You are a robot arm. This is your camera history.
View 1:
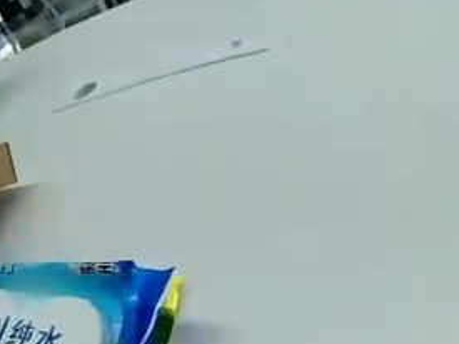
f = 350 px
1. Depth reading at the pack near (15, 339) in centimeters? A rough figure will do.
13
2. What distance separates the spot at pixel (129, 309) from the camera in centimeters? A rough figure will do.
14
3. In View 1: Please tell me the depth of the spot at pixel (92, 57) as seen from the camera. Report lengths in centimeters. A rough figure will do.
57
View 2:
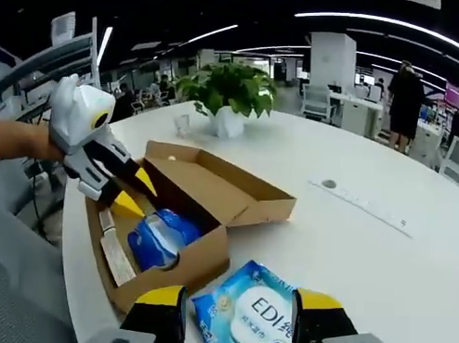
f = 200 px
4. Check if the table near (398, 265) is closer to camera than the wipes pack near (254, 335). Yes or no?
No.
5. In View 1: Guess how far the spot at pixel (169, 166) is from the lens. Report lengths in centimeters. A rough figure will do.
26
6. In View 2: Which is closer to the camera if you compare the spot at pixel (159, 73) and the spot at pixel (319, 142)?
spot at pixel (319, 142)
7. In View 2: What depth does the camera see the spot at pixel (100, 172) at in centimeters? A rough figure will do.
21
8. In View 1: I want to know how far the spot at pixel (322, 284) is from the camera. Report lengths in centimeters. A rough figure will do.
16
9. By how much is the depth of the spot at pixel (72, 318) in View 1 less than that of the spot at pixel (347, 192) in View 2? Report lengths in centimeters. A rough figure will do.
27
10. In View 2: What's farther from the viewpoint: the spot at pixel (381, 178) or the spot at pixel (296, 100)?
spot at pixel (296, 100)
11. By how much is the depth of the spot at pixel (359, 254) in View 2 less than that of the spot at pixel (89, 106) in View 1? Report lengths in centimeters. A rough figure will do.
15
